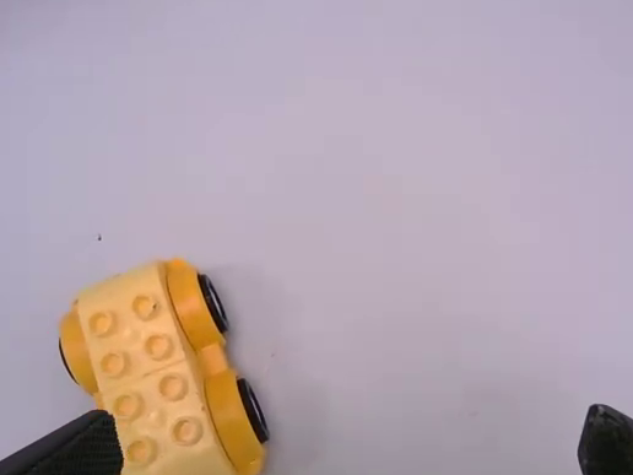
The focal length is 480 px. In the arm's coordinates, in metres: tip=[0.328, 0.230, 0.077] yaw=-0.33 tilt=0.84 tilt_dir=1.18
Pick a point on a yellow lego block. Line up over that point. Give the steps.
Yellow lego block: at (142, 341)
Spot straight below the gripper: (333, 445)
Error right in the image ≈ -0.069 m
Error up in the image ≈ 0.034 m
Image right, in the arm's axes = (cos(yaw), sin(yaw)) = (cos(-0.33), sin(-0.33)) = (0.946, -0.324)
Image up, in the arm's axes = (-sin(yaw), cos(yaw)) = (0.324, 0.946)
Move = error right × image right + error up × image up = -0.069 × (0.946, -0.324) + 0.034 × (0.324, 0.946) = (-0.054, 0.055) m
New position = tip + move = (0.328, 0.230) + (-0.054, 0.055) = (0.274, 0.285) m
Distance to move = √((-0.054)² + 0.055²) = 0.077 m
Lined up before the move (within 0.02 m)? 0.077 ≥ 0.02, so no
